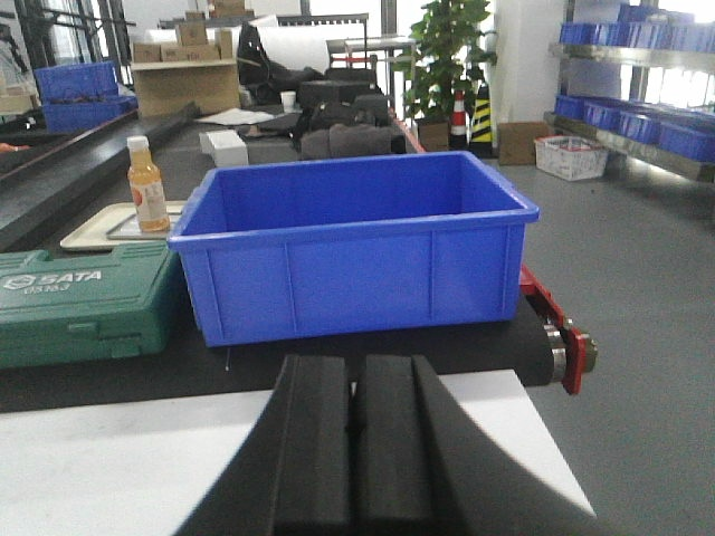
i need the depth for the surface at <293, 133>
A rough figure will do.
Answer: 2036 mm
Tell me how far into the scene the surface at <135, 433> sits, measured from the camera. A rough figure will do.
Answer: 675 mm
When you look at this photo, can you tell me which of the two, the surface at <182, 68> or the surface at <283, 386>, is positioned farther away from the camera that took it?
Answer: the surface at <182, 68>
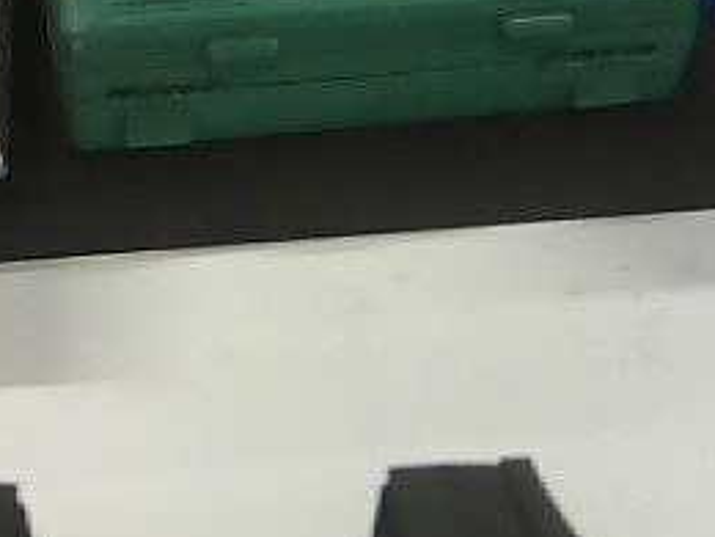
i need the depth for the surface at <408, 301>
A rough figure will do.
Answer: 683 mm
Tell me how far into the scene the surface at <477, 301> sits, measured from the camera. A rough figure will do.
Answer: 687 mm
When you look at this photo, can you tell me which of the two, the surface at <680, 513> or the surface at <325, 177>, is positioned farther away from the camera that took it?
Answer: the surface at <325, 177>
